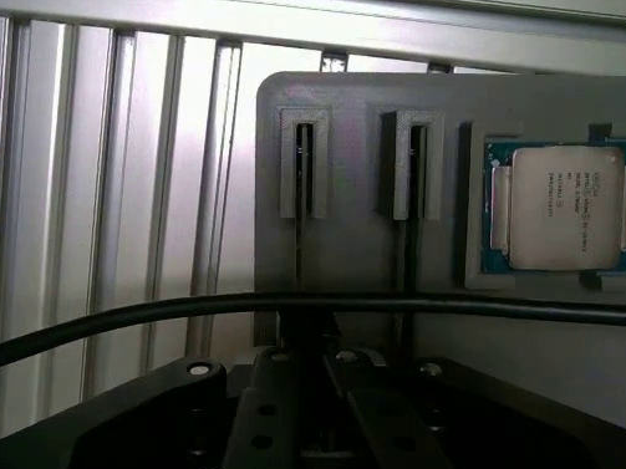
Not the length, the width: how wide is the square silver processor chip (inches)?
Answer: 1.5 in
